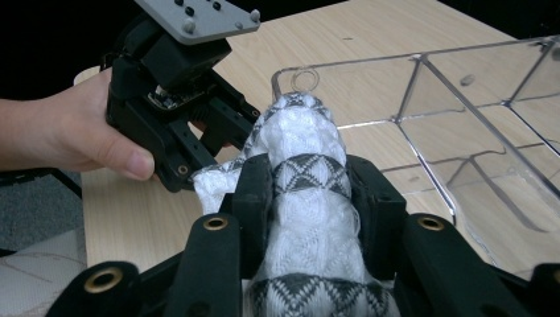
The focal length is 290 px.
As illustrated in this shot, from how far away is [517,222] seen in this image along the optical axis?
0.24 metres

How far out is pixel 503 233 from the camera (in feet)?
0.77

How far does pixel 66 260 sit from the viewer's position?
0.29 metres

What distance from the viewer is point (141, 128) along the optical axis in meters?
0.17

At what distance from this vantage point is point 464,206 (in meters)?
0.25

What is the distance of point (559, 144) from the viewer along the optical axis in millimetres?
293

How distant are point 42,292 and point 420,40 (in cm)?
54.9

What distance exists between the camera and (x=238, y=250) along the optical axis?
2.37 inches

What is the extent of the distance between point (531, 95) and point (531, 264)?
216mm

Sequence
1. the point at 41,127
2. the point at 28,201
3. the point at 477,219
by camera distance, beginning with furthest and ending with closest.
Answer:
the point at 28,201
the point at 477,219
the point at 41,127

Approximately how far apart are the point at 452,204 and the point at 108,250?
0.29 meters

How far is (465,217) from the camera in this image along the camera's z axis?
24.3 centimetres

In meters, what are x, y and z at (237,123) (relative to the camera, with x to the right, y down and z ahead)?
(-0.029, -0.024, 0.197)

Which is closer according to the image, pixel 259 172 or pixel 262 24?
pixel 259 172

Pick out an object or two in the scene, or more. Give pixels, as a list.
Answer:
- clear plastic compartment organiser (462, 124)

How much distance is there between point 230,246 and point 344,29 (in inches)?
18.06

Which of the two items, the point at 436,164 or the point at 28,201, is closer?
the point at 436,164

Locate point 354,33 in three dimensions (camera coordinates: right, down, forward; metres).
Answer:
(0.115, -0.192, 0.440)
